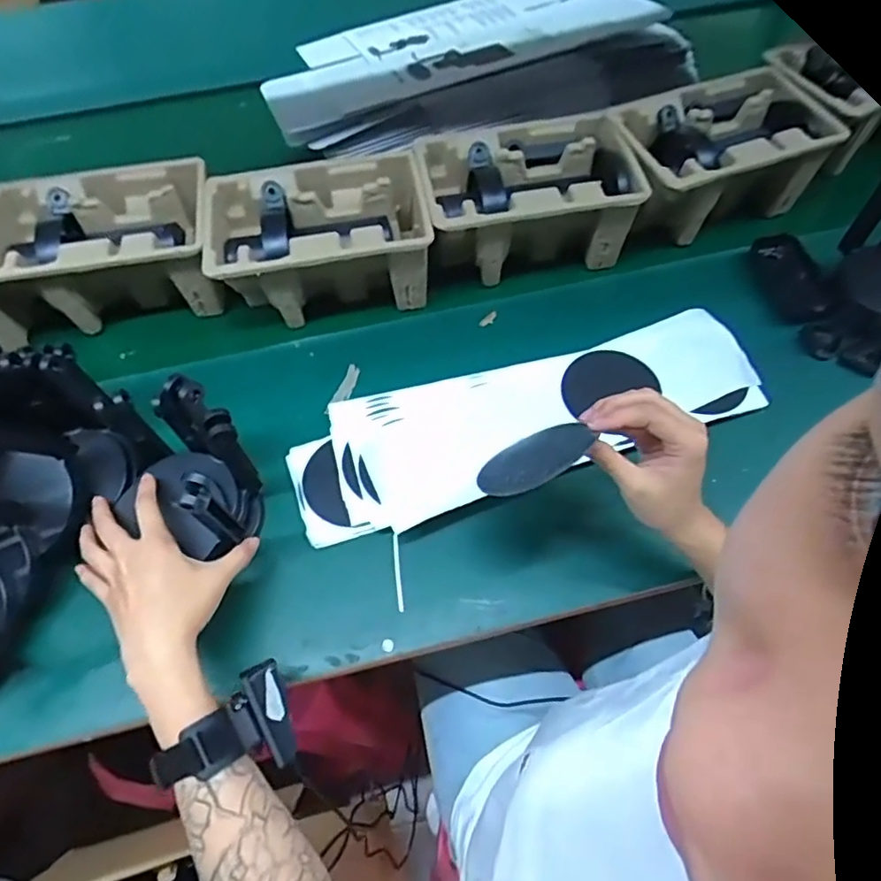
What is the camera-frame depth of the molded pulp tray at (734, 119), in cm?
67.9
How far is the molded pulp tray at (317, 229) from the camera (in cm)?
64.5
